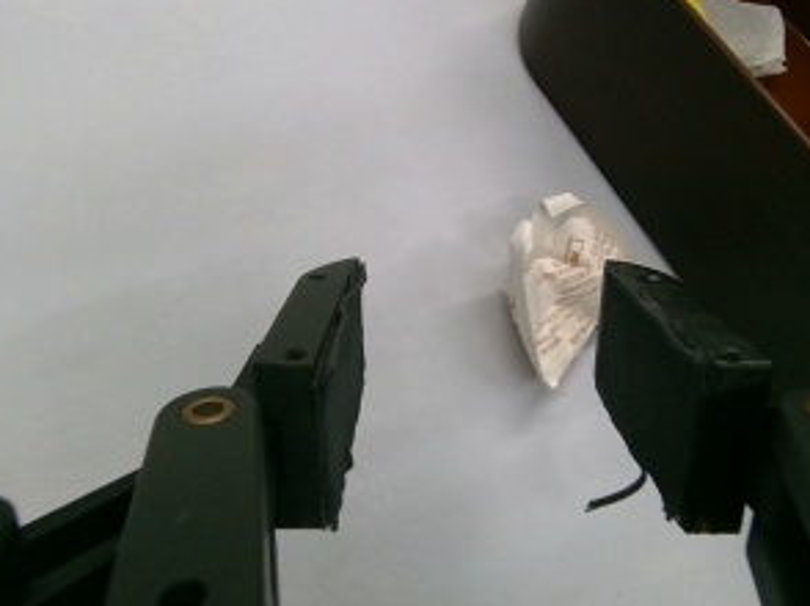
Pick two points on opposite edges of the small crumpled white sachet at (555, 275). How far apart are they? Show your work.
Physical size ≈ 4.4 cm
Edge pixels: (527, 353), (581, 203)
Apparent size = √((581 - 527)² + (353 - 203)²) = 159 px
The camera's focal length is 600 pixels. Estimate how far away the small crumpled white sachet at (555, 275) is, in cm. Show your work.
Distance = focal length · physical size / apparent size = 600 · 4.4 / 159 = 16.6 cm
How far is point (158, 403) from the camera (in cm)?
14.8
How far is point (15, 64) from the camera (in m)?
0.182
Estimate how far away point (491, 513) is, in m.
0.150
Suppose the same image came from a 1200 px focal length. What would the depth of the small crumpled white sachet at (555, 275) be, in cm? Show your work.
Distance = focal length · physical size / apparent size = 1200 · 4.4 / 159 = 33.2 cm
